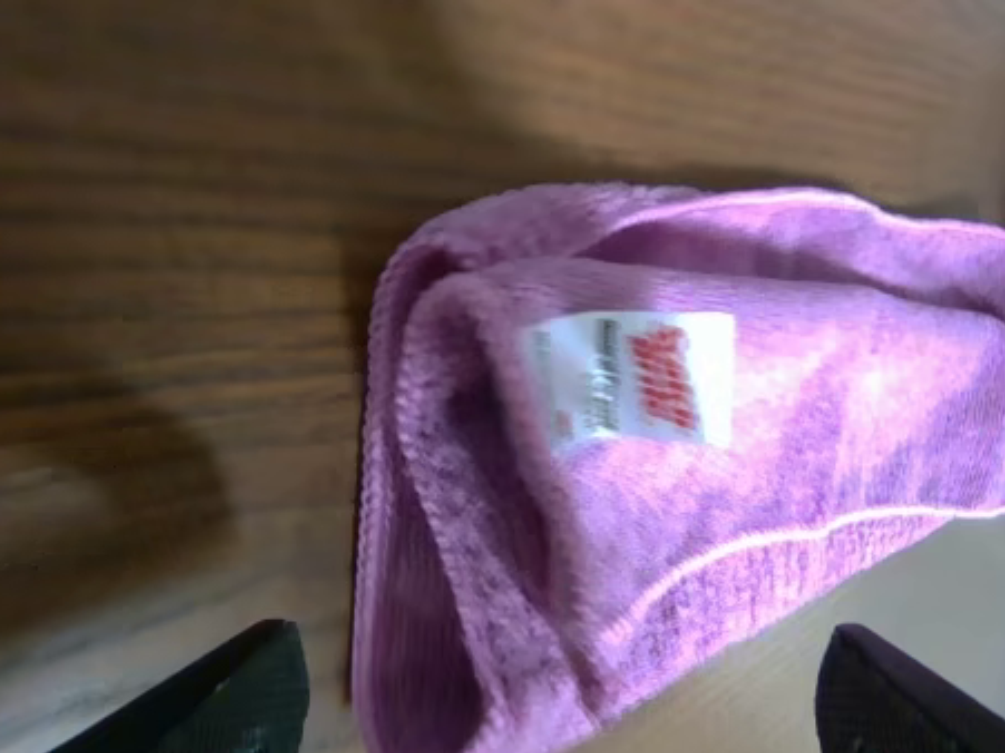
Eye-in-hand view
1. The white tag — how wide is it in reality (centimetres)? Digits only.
1.9
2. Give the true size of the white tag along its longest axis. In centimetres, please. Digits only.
3.0
